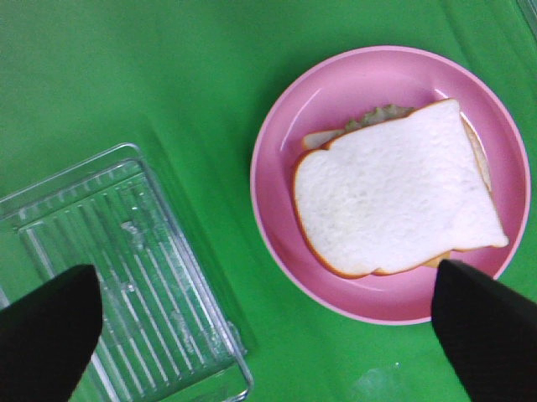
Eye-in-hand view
Operator: Determine the left-right offset of the slice at (390, 183) from the fingertips. Report lengths in mm.
Robot: Roughly 93 millimeters right for the slice at (390, 183).
Operator: In gripper coordinates, how is the plate at (358, 79) offset from the fingertips (mm)?
Robot: Head 76 millimeters right, 32 millimeters up and 234 millimeters forward.
Operator: Determine the axial distance between the fingertips and the slice at (390, 183). Report lengths in mm.
Robot: Approximately 180 millimeters.
